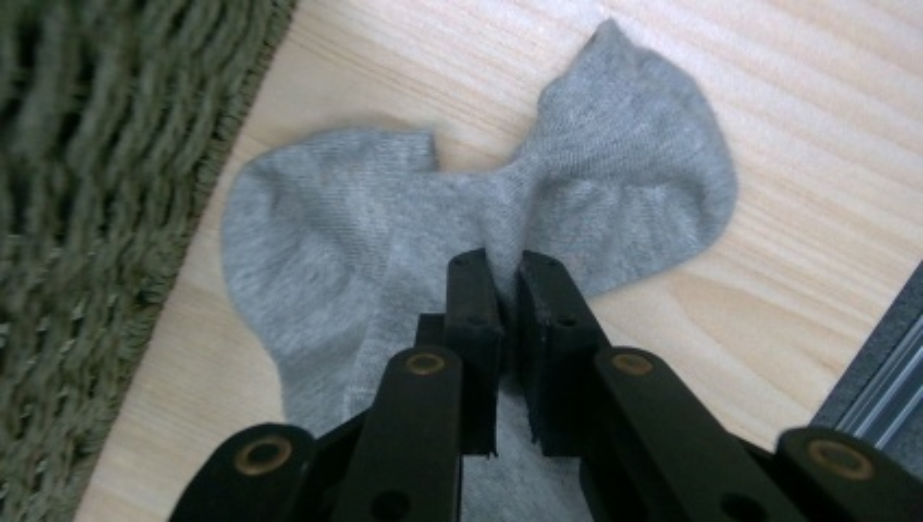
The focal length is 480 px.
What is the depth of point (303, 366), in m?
0.130
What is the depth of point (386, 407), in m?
0.061
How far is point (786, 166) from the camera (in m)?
0.129
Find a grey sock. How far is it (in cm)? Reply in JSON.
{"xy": [458, 205], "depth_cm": 10.1}
